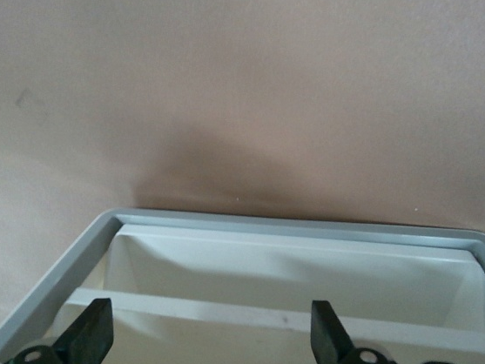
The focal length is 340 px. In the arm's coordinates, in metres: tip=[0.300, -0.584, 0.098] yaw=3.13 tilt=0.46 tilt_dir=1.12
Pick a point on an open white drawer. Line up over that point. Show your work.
Open white drawer: pixel (301, 226)
Where the gripper would land: (248, 205)
Offset right in the image ≈ 0.040 m
Offset up in the image ≈ -0.007 m
Image right, in the arm's axes = (cos(yaw), sin(yaw)) = (cos(3.13), sin(3.13)) = (-1.000, 0.012)
Image up, in the arm's axes = (-sin(yaw), cos(yaw)) = (-0.012, -1.000)
Move = offset right × image right + offset up × image up = 0.040 × (-1.000, 0.012) + (-0.007) × (-0.012, -1.000) = (-0.040, 0.007) m
New position = tip + move = (0.300, -0.584) + (-0.040, 0.007) = (0.260, -0.577) m
Length of the move = √((-0.040)² + 0.007²) = 0.041 m
Lined up before the move (within 0.02 m)? 0.041 ≥ 0.02, so no
